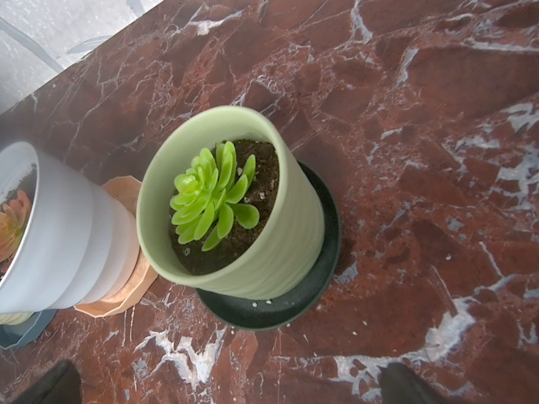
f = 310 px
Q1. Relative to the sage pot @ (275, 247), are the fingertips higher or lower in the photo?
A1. lower

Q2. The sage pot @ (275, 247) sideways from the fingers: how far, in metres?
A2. right 0.023m

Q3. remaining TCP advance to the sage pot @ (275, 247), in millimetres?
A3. roughly 71mm

